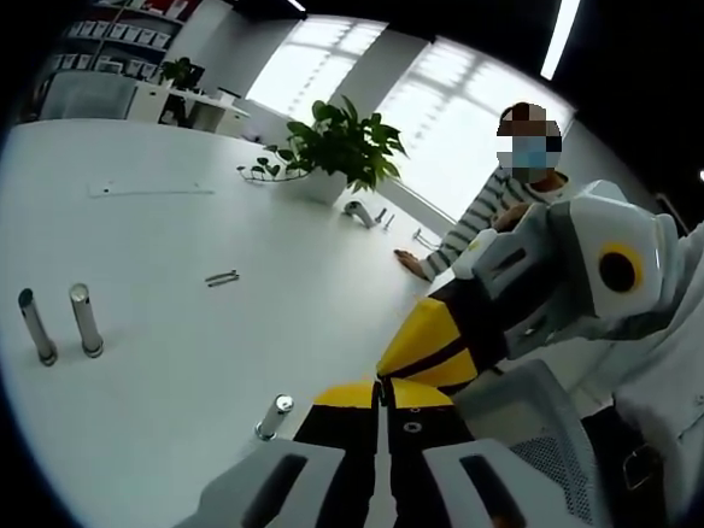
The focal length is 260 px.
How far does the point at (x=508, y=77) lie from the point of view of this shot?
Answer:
176.1 cm
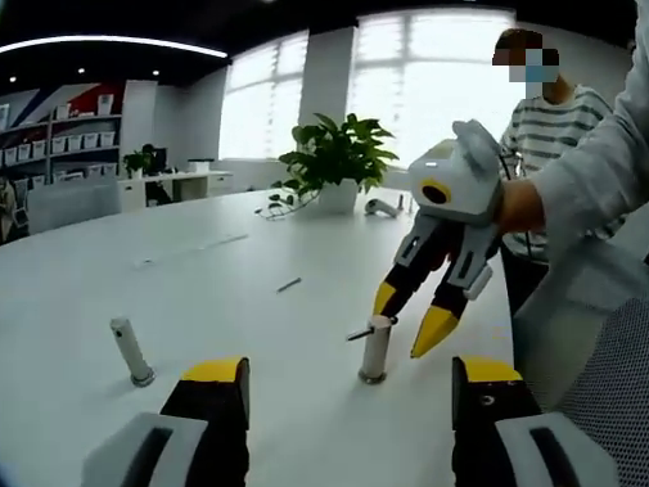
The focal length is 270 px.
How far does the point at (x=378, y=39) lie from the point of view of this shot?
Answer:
231.4 cm
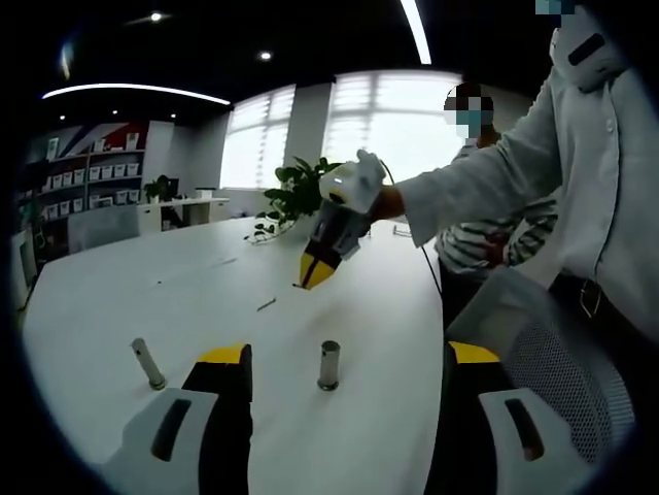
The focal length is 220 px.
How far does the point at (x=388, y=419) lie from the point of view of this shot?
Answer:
18.2 cm
